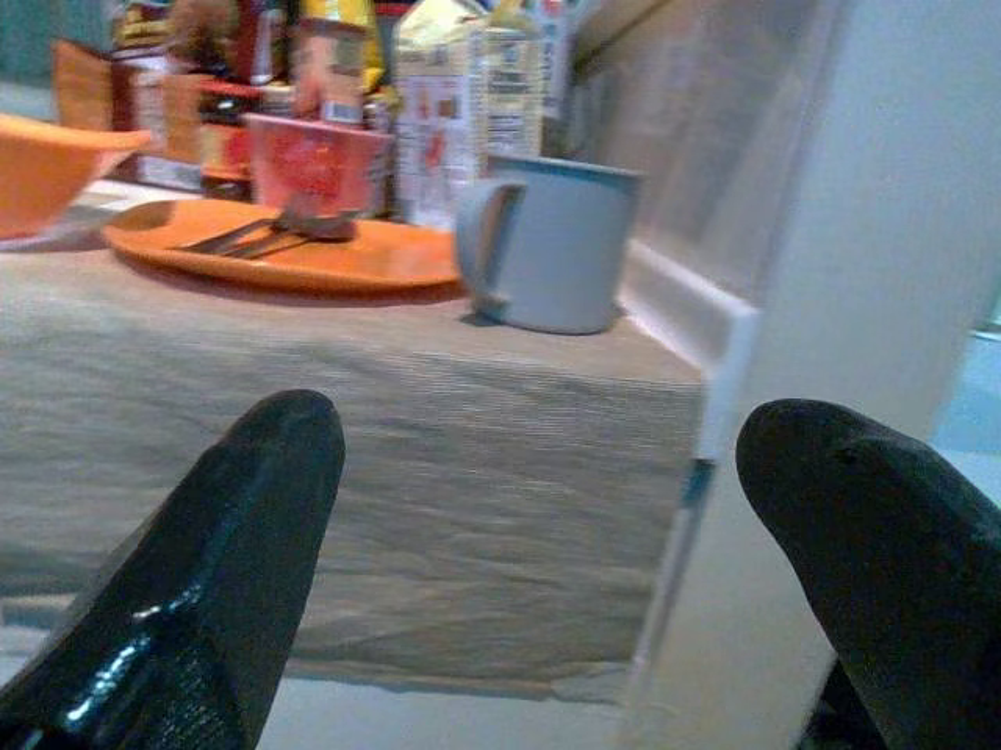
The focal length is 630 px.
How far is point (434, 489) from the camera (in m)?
0.269
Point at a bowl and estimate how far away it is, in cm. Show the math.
Location: (329, 163)
Opposite edges: (251, 157), (384, 176)
Apparent span = sqrt((384 - 251)**2 + (176 - 157)**2) = 134 px
Actual span ~ 11.1 cm
Distance from the camera = focal length * actual span / apparent span = 630 * 11.1 / 134 = 52.2 cm
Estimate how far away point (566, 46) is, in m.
0.597
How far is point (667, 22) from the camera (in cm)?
42.7
